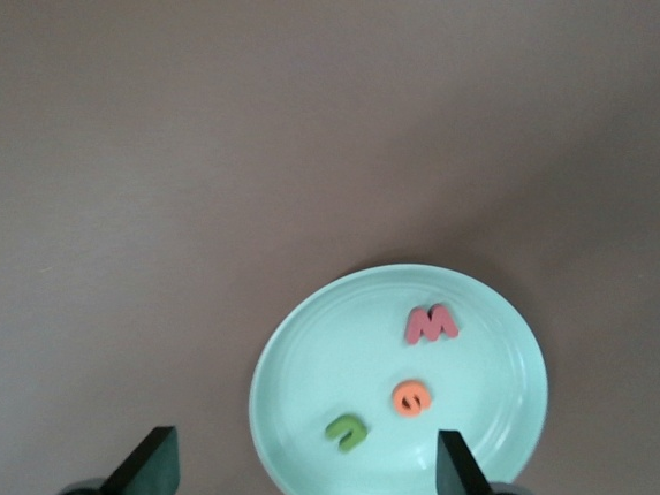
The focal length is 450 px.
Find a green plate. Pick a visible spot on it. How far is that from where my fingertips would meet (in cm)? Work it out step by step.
Where the fingertips would meet: pixel (310, 440), depth ≈ 16.4 cm
Green plate: pixel (315, 368), depth ≈ 30.5 cm
Ahead = object depth - fingertip depth = 30.5 - 16.4 = 14.1 cm
Right of the fingertips ≈ -0.6 cm
Down from the fingertips ≈ 0.2 cm
Total distance = sqrt(ahead^2 + right^2 + down^2) = sqrt(14.1^2 + (-0.6)^2 + 0.2^2) = 14.1 cm
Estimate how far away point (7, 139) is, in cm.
27.3
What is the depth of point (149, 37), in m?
0.261
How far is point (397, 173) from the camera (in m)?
0.283
